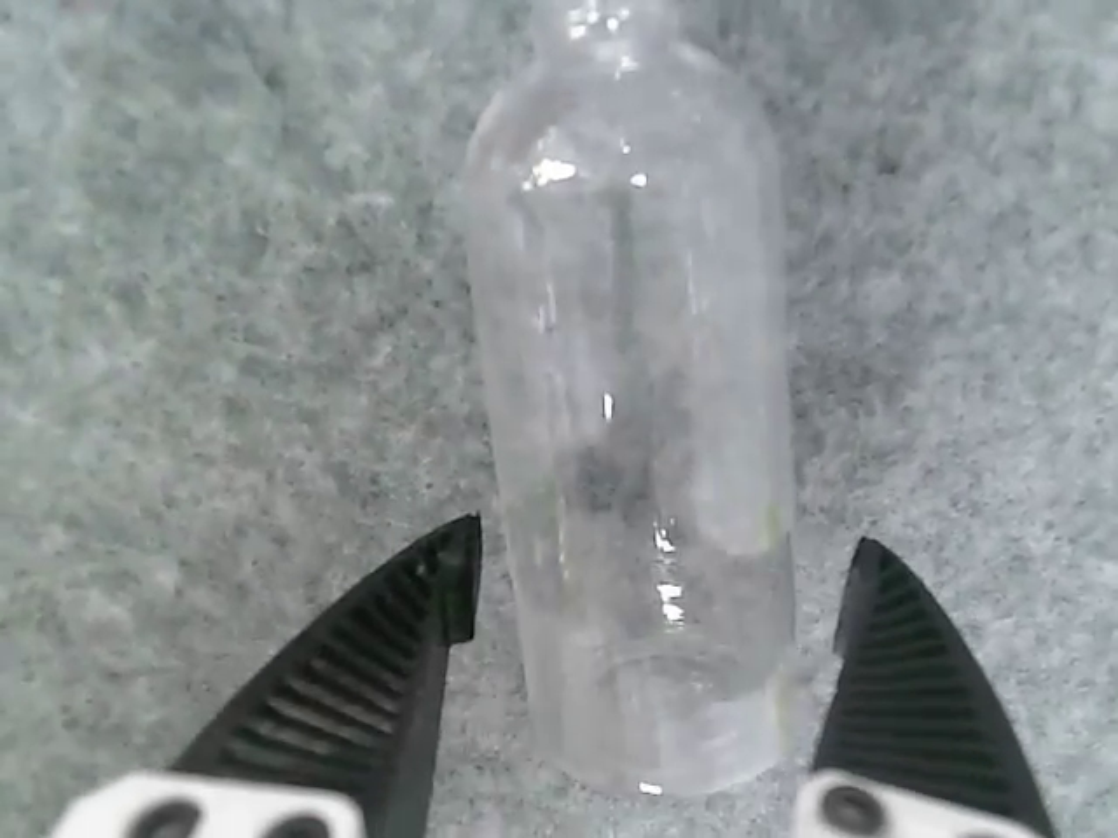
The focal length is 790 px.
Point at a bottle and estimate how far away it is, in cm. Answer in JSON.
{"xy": [626, 222], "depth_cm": 11.5}
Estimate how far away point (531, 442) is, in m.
0.127
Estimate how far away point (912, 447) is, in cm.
14.6
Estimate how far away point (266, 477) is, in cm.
13.0
